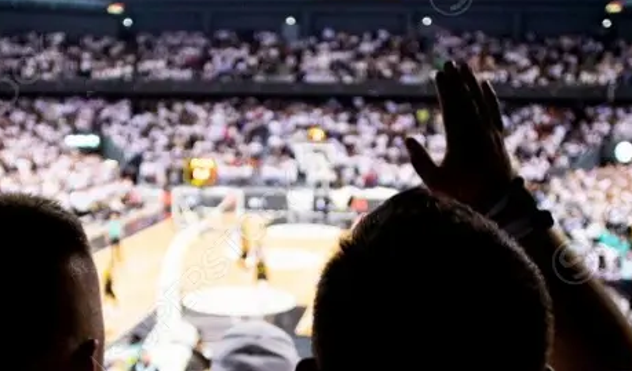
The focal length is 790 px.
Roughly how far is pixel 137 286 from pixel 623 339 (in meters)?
16.1

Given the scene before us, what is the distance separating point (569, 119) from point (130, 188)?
58.9 ft

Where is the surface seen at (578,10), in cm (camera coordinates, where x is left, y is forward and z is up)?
(-1195, 3734, 786)

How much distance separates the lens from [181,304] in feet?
43.0

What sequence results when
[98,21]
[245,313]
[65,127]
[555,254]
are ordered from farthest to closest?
[98,21]
[65,127]
[245,313]
[555,254]

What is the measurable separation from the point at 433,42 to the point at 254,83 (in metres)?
8.50

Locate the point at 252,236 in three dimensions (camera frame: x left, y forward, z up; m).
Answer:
(1.56, 19.48, -1.27)

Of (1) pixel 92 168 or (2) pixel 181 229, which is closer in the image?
(2) pixel 181 229

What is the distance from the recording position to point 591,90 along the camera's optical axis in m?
32.3

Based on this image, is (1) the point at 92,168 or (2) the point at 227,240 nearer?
(2) the point at 227,240

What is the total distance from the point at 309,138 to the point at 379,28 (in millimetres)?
8603

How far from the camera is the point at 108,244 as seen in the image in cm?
2004

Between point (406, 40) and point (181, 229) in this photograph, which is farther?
point (406, 40)

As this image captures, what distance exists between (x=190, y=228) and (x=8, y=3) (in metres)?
21.1

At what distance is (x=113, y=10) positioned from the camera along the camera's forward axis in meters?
39.9

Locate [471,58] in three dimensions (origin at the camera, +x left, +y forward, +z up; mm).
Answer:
(-6730, 35272, 5410)

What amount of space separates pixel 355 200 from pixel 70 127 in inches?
589

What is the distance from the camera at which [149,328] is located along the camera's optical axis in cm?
1336

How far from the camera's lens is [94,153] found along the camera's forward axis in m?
33.6

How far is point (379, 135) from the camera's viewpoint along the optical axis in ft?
106

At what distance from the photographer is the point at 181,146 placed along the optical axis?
32.3 m

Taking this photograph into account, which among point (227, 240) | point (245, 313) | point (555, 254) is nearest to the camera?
point (555, 254)

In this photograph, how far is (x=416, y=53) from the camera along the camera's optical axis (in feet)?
119
